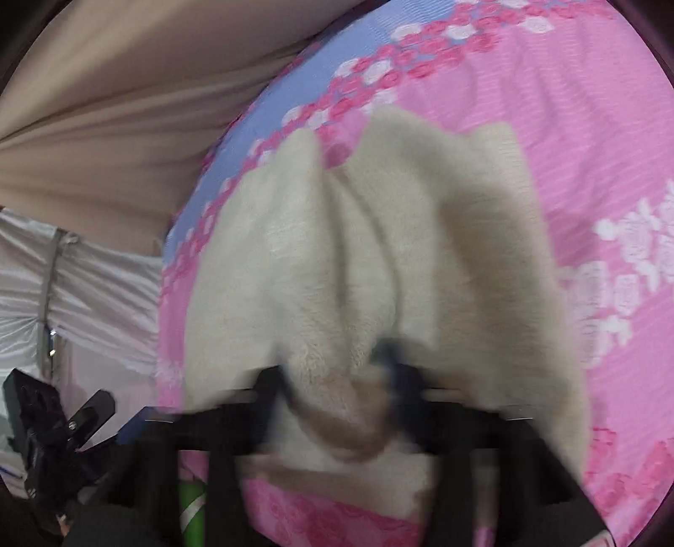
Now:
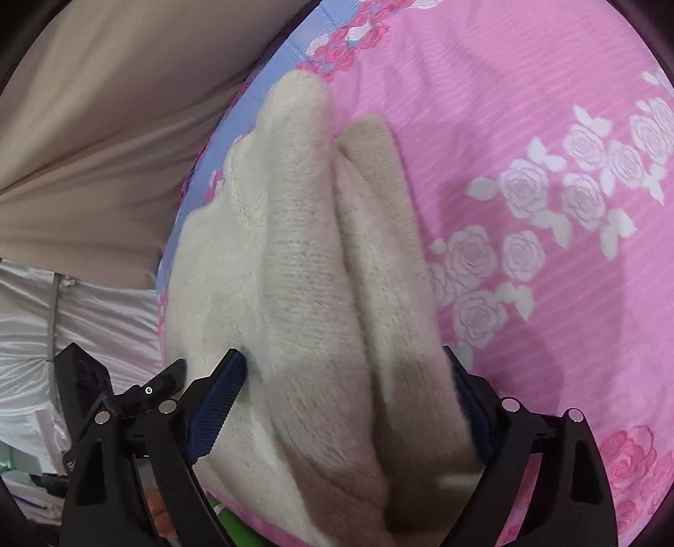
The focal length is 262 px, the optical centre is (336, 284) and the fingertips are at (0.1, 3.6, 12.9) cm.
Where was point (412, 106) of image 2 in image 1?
[537, 128]
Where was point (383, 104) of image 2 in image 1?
[501, 114]
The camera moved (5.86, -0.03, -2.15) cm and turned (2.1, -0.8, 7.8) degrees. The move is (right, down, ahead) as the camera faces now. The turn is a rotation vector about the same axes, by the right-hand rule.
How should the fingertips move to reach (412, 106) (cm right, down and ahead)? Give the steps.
In image 1: (537, 128)
Lens distortion: too large to triangulate
Estimated depth ≈ 11.3 cm
Right of the camera ≈ 4.1 cm
Down from the camera ≈ -9.6 cm
From the fingertips = (right, down, depth) − fingertips = (4.1, -9.6, 11.3) − (0.1, 3.6, 12.9) = (4.0, -13.2, -1.6) cm
Would the fingertips close on that exact spot? no
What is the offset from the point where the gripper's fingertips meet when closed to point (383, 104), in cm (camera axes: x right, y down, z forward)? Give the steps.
In image 1: (501, 114)
Lens distortion: too large to triangulate
Estimated depth ≈ 12.8 cm
Right of the camera ≈ 2.8 cm
Down from the camera ≈ -10.8 cm
From the fingertips = (right, down, depth) − fingertips = (2.8, -10.8, 12.8) − (0.1, 3.6, 12.9) = (2.7, -14.4, -0.1) cm
Would the fingertips close on that exact spot? no
